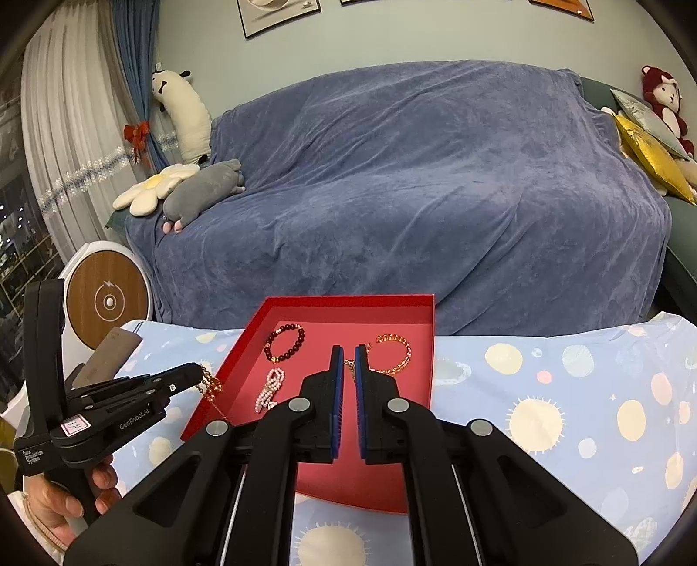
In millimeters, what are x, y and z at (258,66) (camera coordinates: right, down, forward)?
(-524, -1259, 1121)

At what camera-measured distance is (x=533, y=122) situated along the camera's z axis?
0.753m

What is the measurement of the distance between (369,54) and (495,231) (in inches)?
44.88

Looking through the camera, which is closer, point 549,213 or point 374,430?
point 374,430

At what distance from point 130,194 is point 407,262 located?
1.332 meters

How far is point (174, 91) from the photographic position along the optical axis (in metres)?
1.138

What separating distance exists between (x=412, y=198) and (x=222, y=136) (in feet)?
4.073

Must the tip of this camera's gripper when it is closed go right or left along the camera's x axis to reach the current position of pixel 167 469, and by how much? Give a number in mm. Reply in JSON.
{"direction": "left", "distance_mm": 49}

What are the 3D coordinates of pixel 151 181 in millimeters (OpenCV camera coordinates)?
(-1027, -525, 1046)

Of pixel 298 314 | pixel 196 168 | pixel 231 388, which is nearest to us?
pixel 231 388

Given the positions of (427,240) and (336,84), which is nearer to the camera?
(427,240)

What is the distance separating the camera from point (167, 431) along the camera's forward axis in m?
0.261

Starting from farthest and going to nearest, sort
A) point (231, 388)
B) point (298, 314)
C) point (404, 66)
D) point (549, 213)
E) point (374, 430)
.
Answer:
point (404, 66)
point (549, 213)
point (298, 314)
point (231, 388)
point (374, 430)

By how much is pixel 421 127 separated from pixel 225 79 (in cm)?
128.5

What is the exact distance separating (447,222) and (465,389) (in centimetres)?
48.4

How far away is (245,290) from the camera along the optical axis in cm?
90.8

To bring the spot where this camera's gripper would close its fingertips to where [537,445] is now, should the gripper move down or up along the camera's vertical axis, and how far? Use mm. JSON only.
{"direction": "down", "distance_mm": 120}

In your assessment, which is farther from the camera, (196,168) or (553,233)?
(196,168)

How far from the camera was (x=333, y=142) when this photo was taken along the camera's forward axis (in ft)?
3.227

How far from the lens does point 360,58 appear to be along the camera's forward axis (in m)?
1.022

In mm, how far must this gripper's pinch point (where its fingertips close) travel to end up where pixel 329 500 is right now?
171

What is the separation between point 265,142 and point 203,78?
814 millimetres

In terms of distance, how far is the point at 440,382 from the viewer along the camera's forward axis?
0.267m

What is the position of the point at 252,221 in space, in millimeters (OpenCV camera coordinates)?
(-321, -202, 838)

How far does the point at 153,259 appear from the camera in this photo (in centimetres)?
99.7

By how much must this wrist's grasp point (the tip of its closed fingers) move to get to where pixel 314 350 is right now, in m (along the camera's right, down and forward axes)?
(-0.046, 0.054, 0.216)

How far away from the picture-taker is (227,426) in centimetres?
6.7
